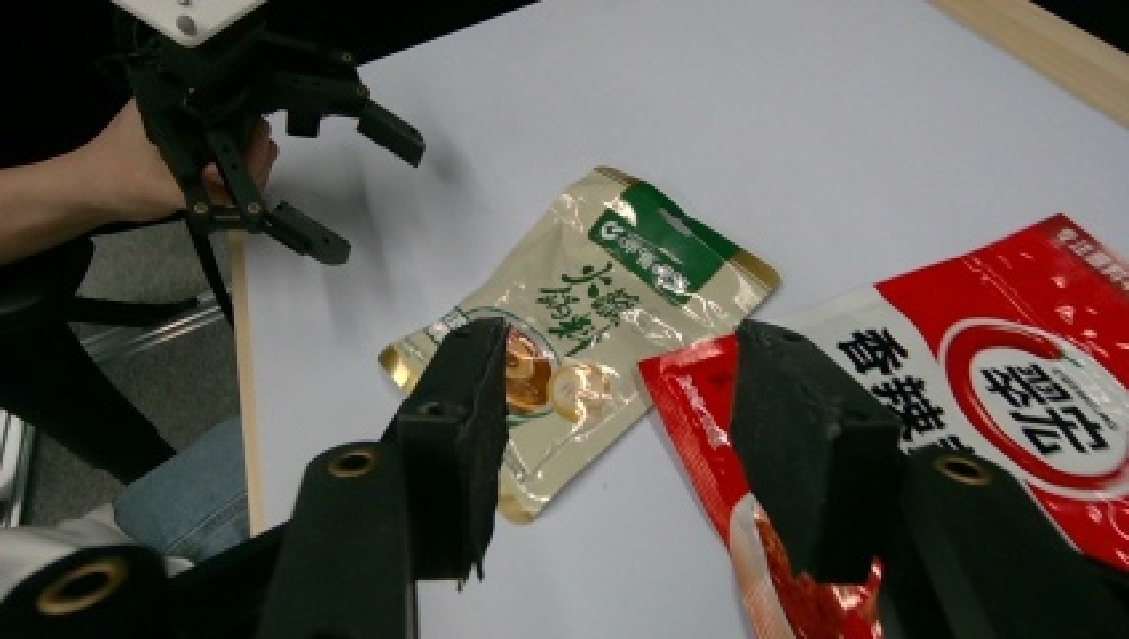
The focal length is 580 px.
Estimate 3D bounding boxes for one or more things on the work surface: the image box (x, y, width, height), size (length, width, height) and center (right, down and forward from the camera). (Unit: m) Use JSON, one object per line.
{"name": "gold green food pouch", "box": [381, 168, 397, 354], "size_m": [0.176, 0.123, 0.016], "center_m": [0.004, -0.001, 0.302]}

